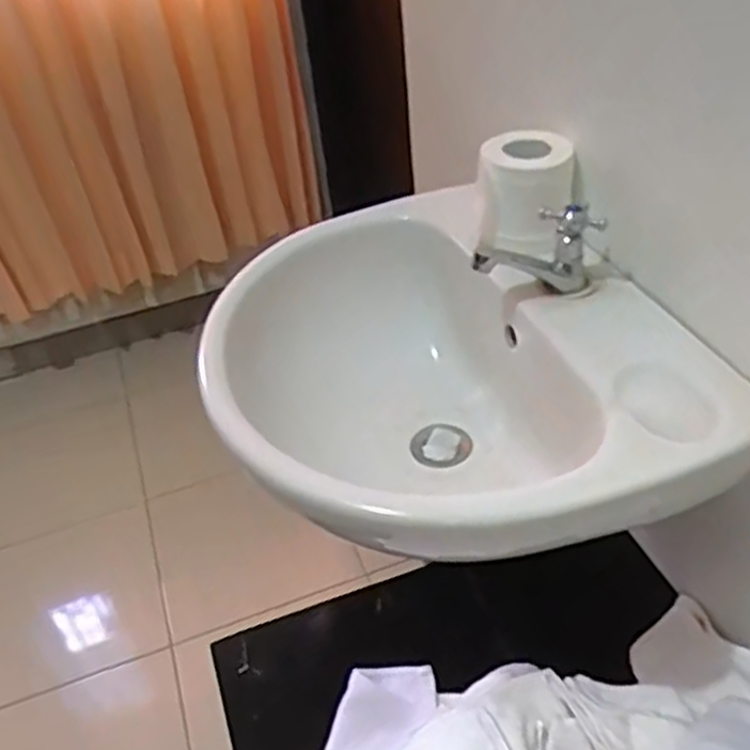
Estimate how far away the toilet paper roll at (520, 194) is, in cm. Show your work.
Endpoints: (526, 129), (527, 255)
True size ≈ 12.7 cm
Apparent size = √((527 − 526)² + (255 − 129)²) = 126 px
Focal length ≈ 790 px
Depth = focal length × true size / apparent size = 790 × 12.7 / 126 = 79.6 cm
